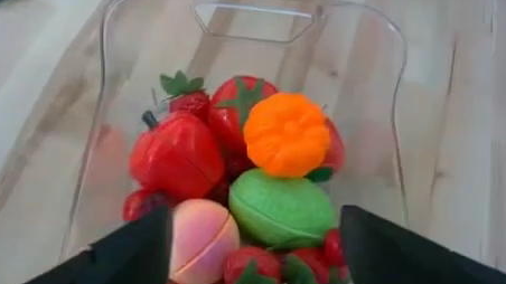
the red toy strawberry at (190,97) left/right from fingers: Left: 4 cm.
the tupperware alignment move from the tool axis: Right: 8 cm, then up: 4 cm.
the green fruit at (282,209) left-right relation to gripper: Right.
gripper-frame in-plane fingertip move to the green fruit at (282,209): Right: 2 cm, then down: 5 cm.
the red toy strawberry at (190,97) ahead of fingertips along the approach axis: 16 cm.
